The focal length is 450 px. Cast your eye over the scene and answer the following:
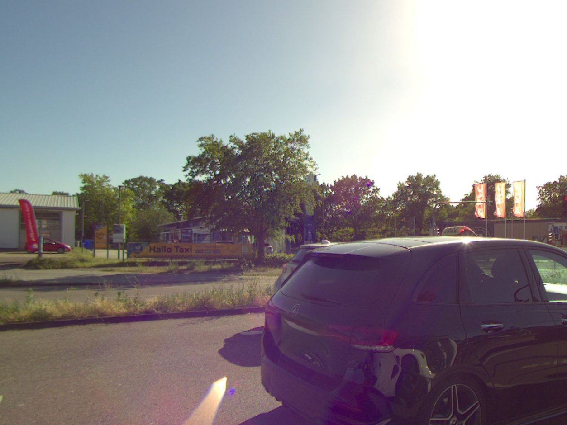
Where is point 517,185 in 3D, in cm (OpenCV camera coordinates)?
(2681, -304, 4893)

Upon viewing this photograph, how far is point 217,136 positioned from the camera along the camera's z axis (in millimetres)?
27526

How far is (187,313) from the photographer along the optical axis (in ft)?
28.0

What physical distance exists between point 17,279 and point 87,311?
1259 cm

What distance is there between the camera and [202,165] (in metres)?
26.2

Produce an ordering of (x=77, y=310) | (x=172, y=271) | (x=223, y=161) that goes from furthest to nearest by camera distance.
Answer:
1. (x=223, y=161)
2. (x=172, y=271)
3. (x=77, y=310)

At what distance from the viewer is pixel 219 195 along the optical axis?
2535cm

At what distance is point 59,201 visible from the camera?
53.4 metres

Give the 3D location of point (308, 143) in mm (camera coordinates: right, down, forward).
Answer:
(1635, -4191, 28545)

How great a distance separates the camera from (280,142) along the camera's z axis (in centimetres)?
2854

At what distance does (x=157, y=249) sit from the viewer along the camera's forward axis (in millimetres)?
30591

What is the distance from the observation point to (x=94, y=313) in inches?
315

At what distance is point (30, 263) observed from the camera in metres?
26.6

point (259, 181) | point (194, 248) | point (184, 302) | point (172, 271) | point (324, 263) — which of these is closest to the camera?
point (324, 263)

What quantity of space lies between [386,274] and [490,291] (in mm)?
752

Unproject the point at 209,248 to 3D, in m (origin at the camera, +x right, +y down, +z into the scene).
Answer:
(-5.17, 2.49, 31.93)

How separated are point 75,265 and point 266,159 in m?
12.4

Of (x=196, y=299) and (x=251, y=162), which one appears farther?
(x=251, y=162)

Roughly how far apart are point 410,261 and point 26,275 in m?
22.4

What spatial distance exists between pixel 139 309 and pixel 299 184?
805 inches

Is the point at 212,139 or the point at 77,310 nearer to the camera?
the point at 77,310

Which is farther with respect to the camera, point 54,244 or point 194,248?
point 54,244

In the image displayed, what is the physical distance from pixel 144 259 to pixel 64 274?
25.3ft
